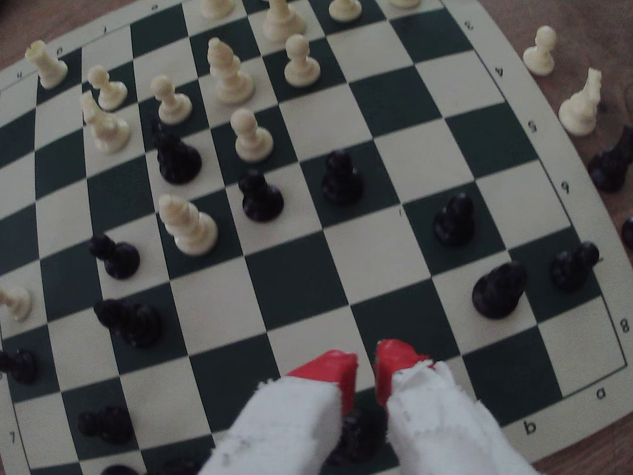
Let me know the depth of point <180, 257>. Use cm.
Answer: roughly 23.2 cm
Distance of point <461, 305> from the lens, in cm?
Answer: roughly 21.4 cm
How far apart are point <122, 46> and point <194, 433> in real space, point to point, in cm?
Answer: roughly 21.1 cm
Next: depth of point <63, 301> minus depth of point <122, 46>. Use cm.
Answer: roughly -4.2 cm
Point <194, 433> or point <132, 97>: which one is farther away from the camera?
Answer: point <132, 97>
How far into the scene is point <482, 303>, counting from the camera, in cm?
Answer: roughly 20.6 cm
